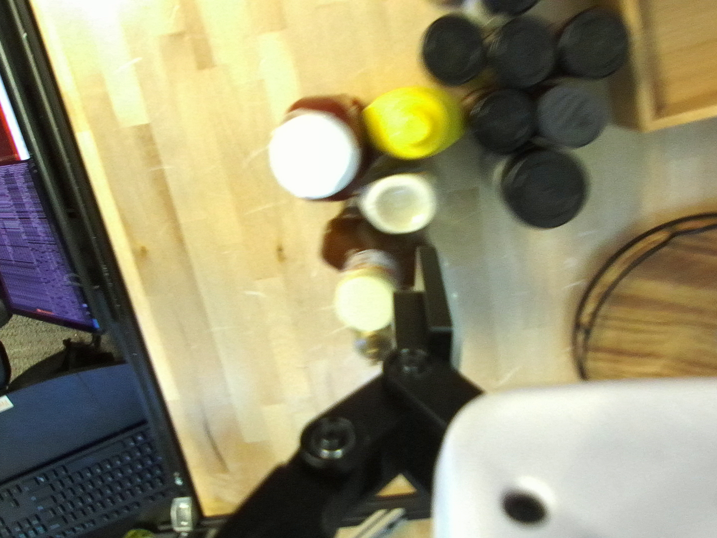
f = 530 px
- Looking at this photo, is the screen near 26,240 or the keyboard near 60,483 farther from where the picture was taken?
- The keyboard.
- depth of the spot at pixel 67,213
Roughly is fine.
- 50 centimeters.
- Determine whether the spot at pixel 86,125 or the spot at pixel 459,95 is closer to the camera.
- The spot at pixel 459,95.
